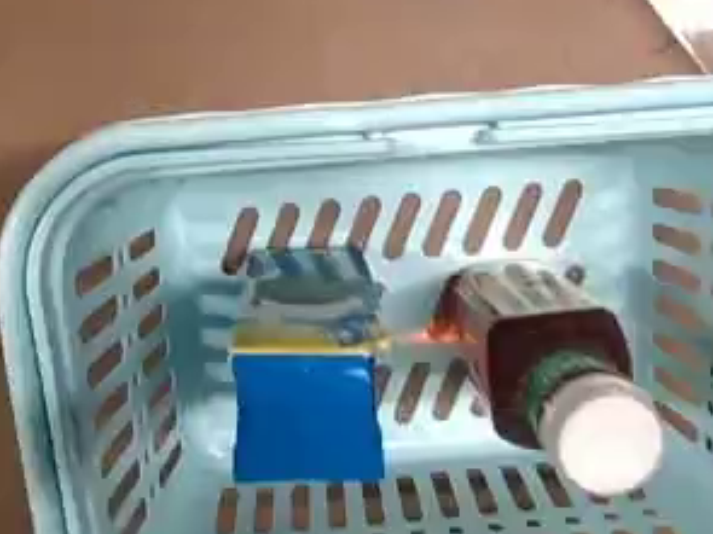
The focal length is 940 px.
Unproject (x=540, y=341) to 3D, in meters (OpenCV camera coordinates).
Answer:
(0.075, 0.031, 0.384)

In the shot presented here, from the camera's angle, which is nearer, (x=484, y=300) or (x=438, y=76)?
(x=484, y=300)

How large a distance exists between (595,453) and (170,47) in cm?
30.3

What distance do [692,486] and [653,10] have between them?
24.5 cm

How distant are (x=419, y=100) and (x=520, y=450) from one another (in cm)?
27.0

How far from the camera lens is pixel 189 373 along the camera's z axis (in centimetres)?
50.9

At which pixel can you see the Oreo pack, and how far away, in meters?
(308,416), 0.337 meters

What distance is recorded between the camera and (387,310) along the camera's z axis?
1.701ft

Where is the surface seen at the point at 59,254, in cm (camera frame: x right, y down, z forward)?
(-10.8, -0.4, 33.8)

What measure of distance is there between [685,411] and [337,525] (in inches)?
7.35

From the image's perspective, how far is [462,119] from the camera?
12.82 inches

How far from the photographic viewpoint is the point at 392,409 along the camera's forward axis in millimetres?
529

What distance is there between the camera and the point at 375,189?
1.659 ft

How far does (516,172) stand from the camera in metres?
0.508

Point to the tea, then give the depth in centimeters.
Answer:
(542, 368), 36.4 centimeters

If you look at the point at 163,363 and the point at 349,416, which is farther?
the point at 163,363

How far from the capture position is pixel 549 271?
51.8 cm

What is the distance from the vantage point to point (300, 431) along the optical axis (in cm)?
33.8
